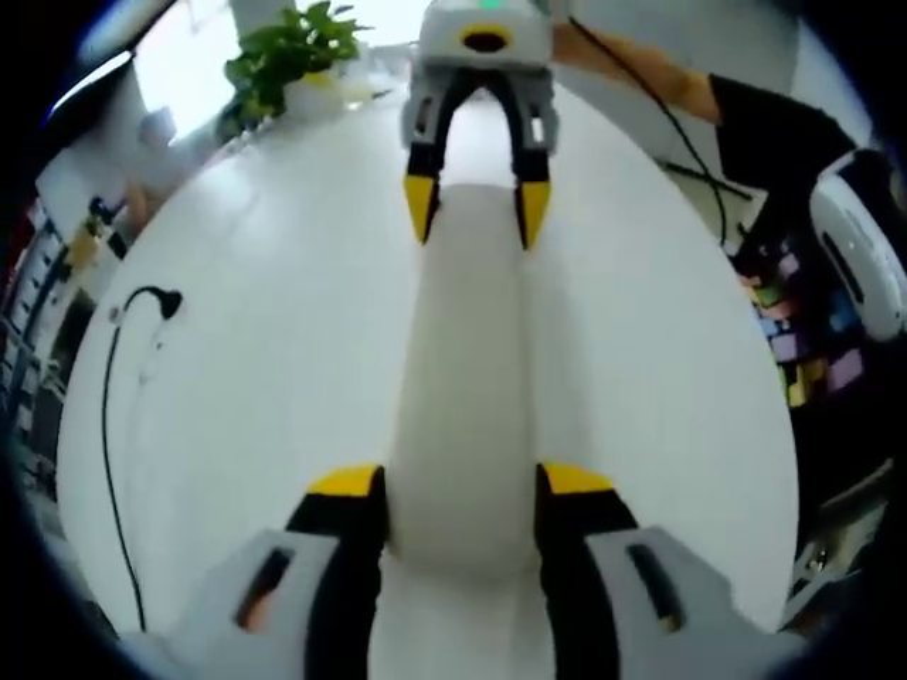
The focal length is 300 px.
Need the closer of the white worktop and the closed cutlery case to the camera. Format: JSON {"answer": "closed cutlery case"}
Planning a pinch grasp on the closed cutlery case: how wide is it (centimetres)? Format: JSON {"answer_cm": 5.2}
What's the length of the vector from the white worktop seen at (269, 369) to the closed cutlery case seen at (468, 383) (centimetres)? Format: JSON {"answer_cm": 14.4}
